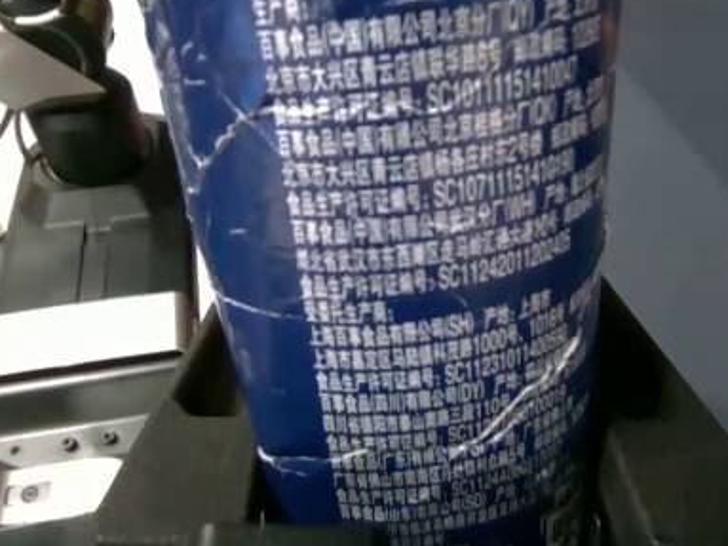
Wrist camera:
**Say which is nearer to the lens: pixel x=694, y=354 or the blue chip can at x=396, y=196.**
The blue chip can at x=396, y=196.

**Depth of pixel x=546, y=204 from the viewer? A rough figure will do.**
Approximately 6 centimetres.

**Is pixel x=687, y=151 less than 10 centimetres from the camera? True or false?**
False.

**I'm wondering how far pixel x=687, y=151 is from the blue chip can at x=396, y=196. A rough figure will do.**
Approximately 33 centimetres.

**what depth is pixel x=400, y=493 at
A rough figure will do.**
Approximately 7 centimetres.

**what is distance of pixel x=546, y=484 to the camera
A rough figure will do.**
Approximately 8 centimetres.

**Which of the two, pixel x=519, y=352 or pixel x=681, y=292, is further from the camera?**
Pixel x=681, y=292.

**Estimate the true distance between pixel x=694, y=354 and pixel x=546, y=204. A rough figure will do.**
Approximately 23 centimetres.

